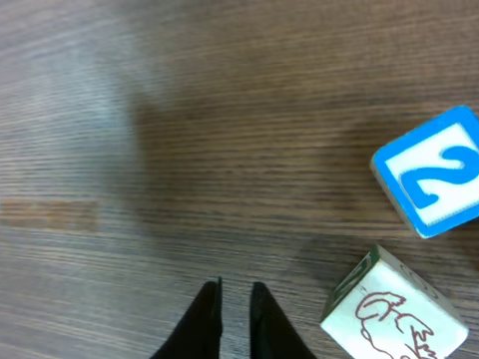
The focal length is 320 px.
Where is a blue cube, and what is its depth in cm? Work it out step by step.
Position in the image: (448, 176)
Endpoints: (420, 125), (472, 218)
Apparent size = √((472 - 420)² + (218 - 125)²) = 107 px
Real size ≈ 3.0 cm
Distance = focal length · real size / apparent size = 320 · 3.0 / 107 = 9.0 cm
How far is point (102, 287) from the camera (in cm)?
17.4
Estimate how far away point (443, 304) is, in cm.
9.8
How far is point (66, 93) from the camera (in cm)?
18.7
